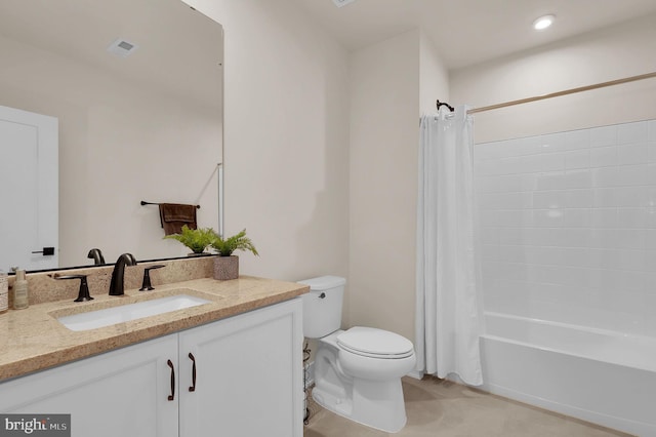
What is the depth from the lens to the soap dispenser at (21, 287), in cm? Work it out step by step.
Opposite edges: (20, 269), (20, 309)
Actual size parallel to the image plane ≈ 12.8 cm
Size in pixels = 309 - 269 = 40 px
Focal length ≈ 320 px
Depth = focal length * actual size / size in pixels = 320 * 12.8 / 40 = 102.4 cm
